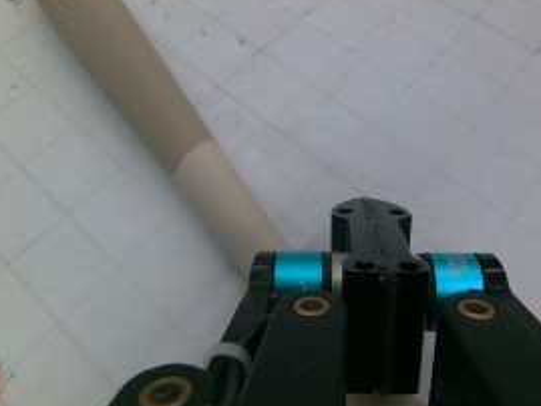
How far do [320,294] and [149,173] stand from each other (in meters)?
0.083

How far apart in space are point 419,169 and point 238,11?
88 mm

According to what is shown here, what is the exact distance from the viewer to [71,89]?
0.153 m

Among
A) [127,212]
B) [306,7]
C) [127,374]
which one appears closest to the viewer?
[127,374]

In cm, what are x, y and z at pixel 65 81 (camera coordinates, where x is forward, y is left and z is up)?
(15.5, 6.7, 4.0)

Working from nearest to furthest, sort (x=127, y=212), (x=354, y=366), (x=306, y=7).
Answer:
(x=354, y=366), (x=127, y=212), (x=306, y=7)

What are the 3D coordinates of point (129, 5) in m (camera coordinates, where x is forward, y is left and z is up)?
(0.168, 0.050, 0.072)

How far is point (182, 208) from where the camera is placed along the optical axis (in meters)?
0.128

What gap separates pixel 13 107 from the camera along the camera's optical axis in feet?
0.501

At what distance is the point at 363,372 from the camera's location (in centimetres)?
7.1

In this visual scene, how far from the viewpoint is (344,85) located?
140 millimetres

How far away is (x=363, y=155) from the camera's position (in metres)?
0.128

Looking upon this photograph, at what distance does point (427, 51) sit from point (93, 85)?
0.365 feet

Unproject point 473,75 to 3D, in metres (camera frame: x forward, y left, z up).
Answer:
(0.135, -0.066, 0.041)

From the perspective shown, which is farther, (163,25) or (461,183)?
(163,25)

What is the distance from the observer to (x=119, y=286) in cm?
12.0

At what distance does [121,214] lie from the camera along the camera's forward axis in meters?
0.130

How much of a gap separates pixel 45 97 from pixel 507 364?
0.507 ft

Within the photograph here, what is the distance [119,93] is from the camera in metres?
0.138

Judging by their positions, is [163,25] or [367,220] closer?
[367,220]

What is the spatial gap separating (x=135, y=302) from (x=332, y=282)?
6.4cm

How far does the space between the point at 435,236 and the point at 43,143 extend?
121 millimetres

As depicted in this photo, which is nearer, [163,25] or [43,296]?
[43,296]
